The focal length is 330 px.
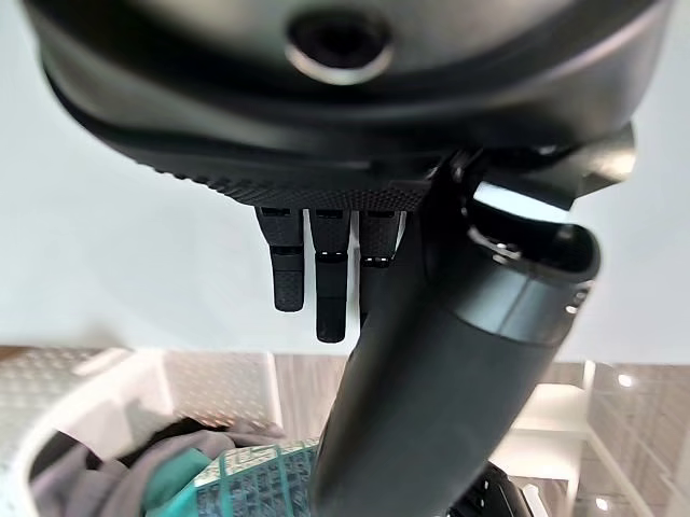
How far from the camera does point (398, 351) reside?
69mm

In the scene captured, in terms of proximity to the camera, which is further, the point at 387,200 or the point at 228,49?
the point at 387,200

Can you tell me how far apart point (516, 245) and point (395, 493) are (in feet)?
0.220

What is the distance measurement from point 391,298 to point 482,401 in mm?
28

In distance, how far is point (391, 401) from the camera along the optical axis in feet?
0.242

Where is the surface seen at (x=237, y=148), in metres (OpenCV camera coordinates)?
(-0.021, -0.021, 0.055)

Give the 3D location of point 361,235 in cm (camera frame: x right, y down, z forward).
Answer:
(0.1, -1.8, 16.2)

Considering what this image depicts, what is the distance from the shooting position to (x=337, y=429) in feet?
0.286

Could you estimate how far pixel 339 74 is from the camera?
0.045 metres

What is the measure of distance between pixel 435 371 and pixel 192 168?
0.201 ft

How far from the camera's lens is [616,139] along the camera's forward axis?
64mm

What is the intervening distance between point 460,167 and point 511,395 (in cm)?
4.7

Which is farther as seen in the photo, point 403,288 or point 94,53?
point 403,288

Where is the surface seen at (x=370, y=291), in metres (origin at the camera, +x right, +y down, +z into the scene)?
(0.005, 0.010, 0.163)

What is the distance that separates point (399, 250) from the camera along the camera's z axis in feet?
0.249

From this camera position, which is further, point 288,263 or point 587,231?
point 288,263

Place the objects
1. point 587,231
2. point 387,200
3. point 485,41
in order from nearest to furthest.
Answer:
1. point 485,41
2. point 587,231
3. point 387,200

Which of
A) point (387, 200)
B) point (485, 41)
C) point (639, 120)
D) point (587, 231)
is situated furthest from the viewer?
point (639, 120)

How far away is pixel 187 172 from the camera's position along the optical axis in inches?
2.54

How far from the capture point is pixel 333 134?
5.1cm

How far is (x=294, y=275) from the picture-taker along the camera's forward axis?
18.4 cm

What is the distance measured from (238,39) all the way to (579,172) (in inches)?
2.40
